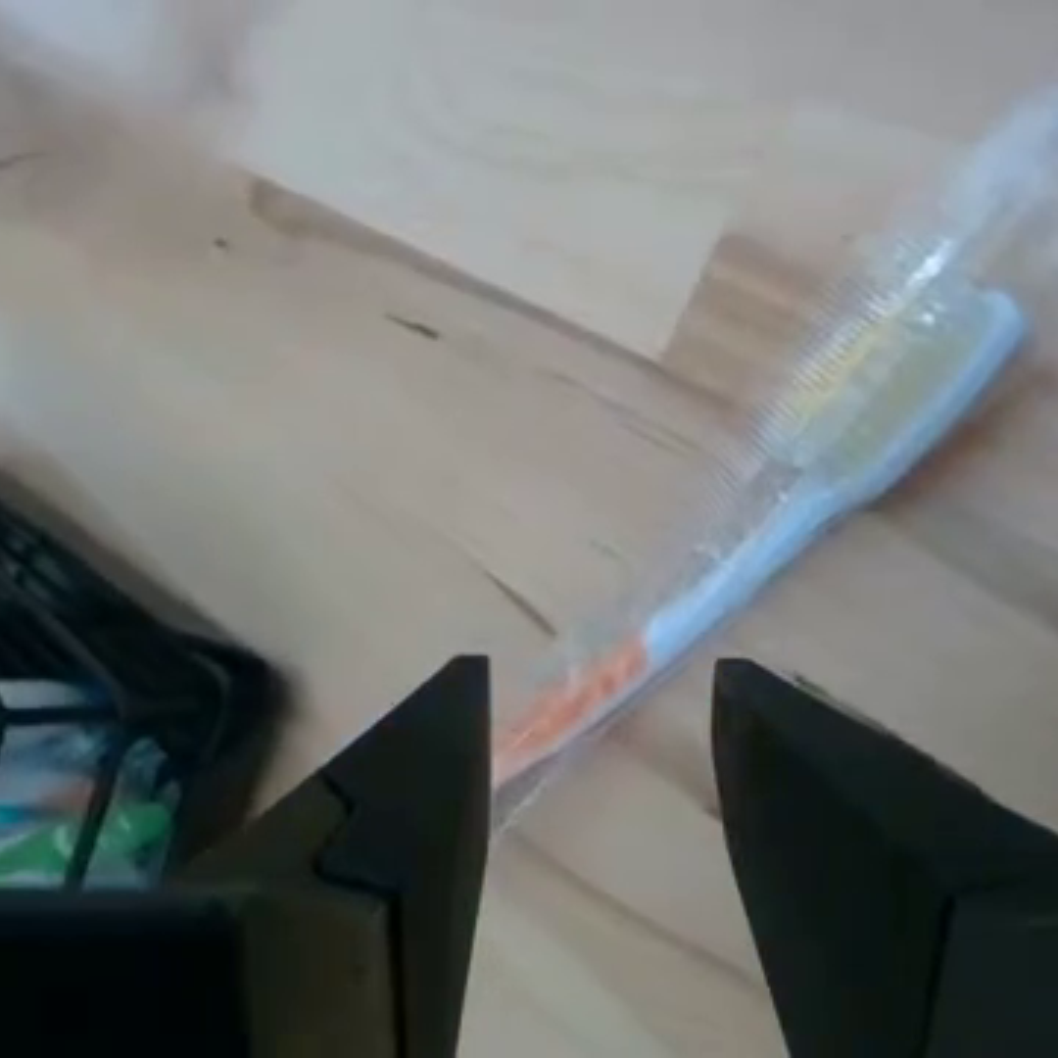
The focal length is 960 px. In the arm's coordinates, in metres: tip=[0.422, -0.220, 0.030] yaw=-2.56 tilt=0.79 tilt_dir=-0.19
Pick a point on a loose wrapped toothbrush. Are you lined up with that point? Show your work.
Loose wrapped toothbrush: at (865, 412)
Spot straight below the gripper: (729, 692)
Offset right in the picture ~ 0.022 m
Offset up in the picture ~ 0.037 m
Picture right, in the arm's axes = (cos(yaw), sin(yaw)) = (cos(-2.56), sin(-2.56)) = (-0.836, -0.549)
Picture up, in the arm's axes = (-sin(yaw), cos(yaw)) = (0.549, -0.836)
Move = offset right * picture right + offset up * picture up = 0.022 * (-0.836, -0.549) + 0.037 * (0.549, -0.836) = (0.002, -0.043) m
Goal = tip + move = (0.422, -0.220) + (0.002, -0.043) = (0.424, -0.263) m
Distance to move = sqrt(0.002**2 + (-0.043)**2) = 0.043 m
Lined up (within 0.02 m)? 0.043 >= 0.02, so no
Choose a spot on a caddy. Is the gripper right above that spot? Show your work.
Caddy: at (7, 624)
Spot straight below the gripper: (729, 692)
Offset right in the picture ~ -0.130 m
Offset up in the picture ~ 0.011 m
Picture right, in the arm's axes = (cos(yaw), sin(yaw)) = (cos(-2.56), sin(-2.56)) = (-0.836, -0.549)
Picture up, in the arm's axes = (-sin(yaw), cos(yaw)) = (0.549, -0.836)
Move = offset right * picture right + offset up * picture up = -0.130 * (-0.836, -0.549) + 0.011 * (0.549, -0.836) = (0.115, 0.062) m
Goal = tip + move = (0.422, -0.220) + (0.115, 0.062) = (0.537, -0.158) m
Distance to move = sqrt(0.115**2 + 0.062**2) = 0.131 m
Lined up (within 0.02 m)? 0.131 >= 0.02, so no
